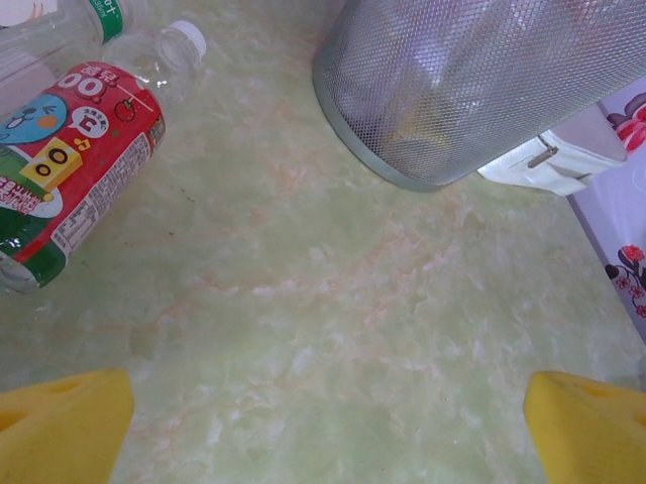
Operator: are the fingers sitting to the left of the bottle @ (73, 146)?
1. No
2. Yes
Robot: 1.
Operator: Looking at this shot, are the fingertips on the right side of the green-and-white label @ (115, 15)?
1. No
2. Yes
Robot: 2.
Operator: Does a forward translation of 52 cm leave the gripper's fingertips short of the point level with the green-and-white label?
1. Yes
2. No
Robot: 2.
